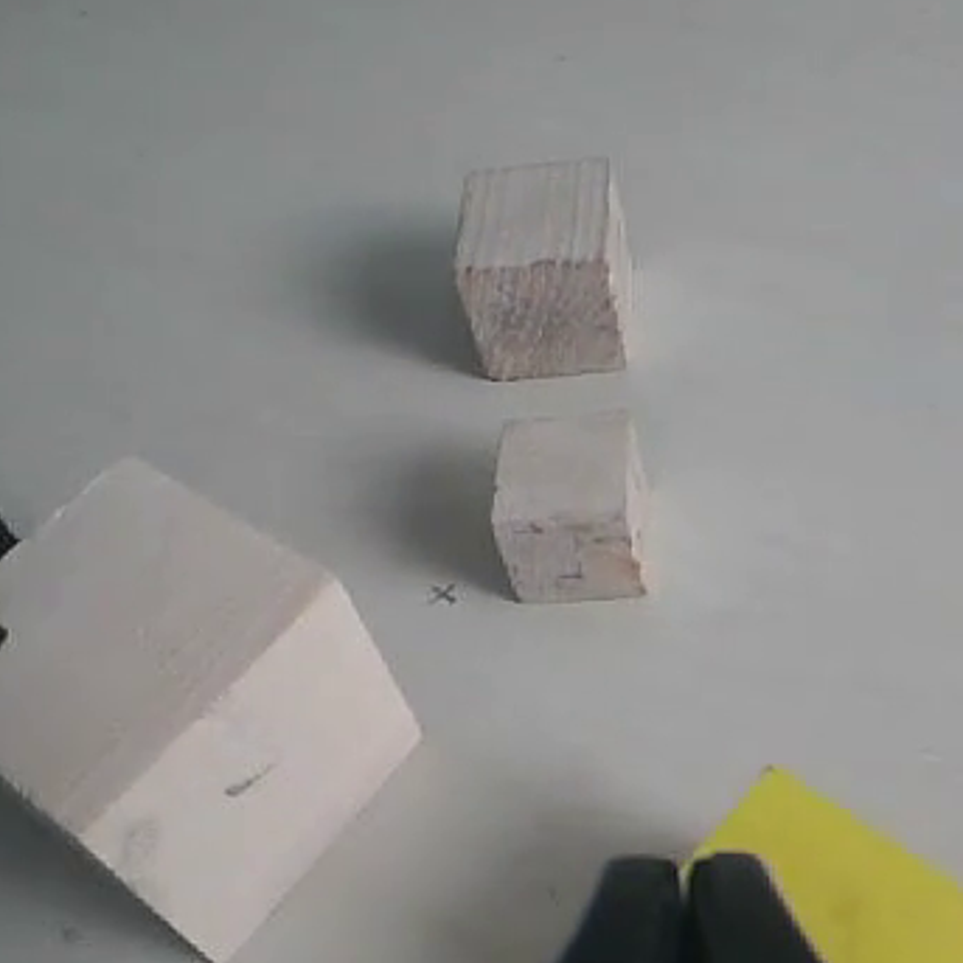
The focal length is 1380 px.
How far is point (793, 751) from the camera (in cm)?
37.5
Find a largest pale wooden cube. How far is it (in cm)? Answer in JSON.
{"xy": [181, 700], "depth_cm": 31.3}
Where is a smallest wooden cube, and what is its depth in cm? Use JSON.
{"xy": [571, 509], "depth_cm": 38.6}
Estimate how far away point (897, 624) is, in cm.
39.3
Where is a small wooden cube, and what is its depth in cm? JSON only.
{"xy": [543, 268], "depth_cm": 42.9}
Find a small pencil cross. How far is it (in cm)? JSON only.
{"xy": [442, 593], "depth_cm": 42.3}
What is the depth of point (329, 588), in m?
0.331
